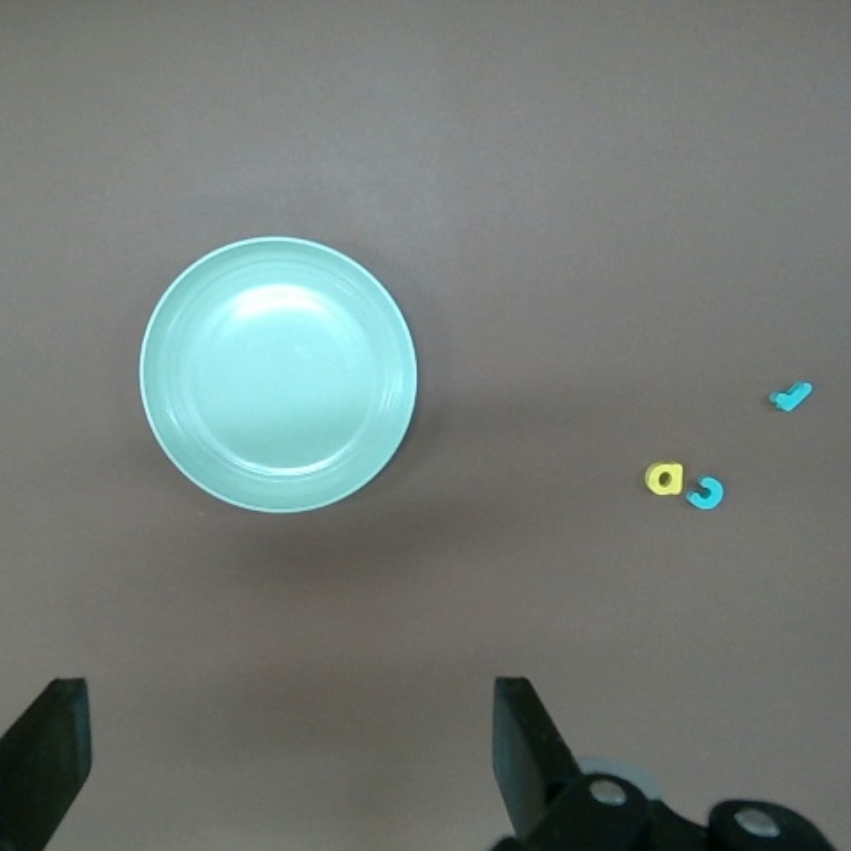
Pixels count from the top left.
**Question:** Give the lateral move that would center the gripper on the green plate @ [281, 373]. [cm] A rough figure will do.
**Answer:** left 3

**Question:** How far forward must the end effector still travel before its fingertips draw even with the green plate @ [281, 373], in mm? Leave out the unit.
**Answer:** 351

